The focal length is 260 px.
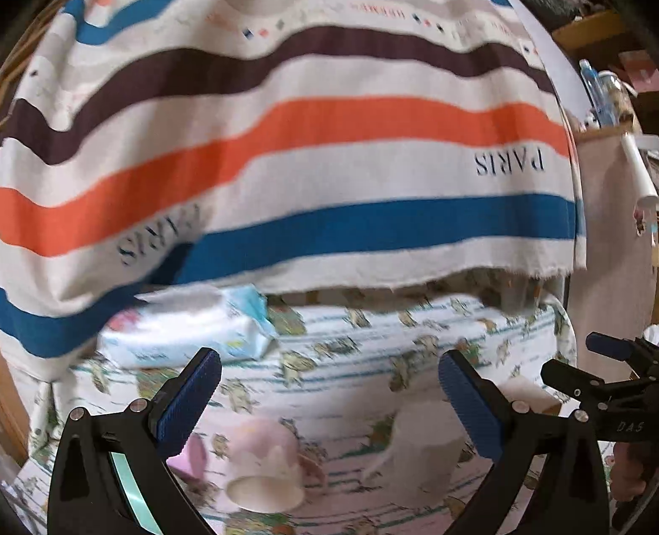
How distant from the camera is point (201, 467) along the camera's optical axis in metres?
0.218

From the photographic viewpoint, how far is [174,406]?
0.064m

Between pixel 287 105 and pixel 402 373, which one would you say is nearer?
pixel 287 105

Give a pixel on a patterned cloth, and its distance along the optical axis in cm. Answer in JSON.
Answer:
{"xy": [350, 352], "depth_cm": 28.1}

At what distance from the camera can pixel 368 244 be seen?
31.9 cm

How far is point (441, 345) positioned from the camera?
0.984 ft

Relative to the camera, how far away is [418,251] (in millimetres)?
316

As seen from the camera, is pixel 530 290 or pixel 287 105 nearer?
pixel 287 105

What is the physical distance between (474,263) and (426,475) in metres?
0.301

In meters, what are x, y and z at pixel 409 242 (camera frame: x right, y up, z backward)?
(0.100, 0.032, -0.313)

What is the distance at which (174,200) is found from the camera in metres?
0.256

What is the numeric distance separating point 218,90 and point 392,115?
0.226 m

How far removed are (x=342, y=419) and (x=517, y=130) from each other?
1.524 ft

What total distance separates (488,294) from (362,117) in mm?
388

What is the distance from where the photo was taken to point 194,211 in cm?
29.0

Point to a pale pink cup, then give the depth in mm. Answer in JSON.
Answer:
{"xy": [264, 466], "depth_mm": 179}

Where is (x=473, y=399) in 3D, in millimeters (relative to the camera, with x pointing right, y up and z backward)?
(50, -45, -71)

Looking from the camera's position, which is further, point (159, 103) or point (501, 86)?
point (501, 86)

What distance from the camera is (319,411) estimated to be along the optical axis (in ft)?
0.907

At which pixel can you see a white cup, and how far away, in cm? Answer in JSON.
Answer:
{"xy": [422, 449], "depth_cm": 17.0}
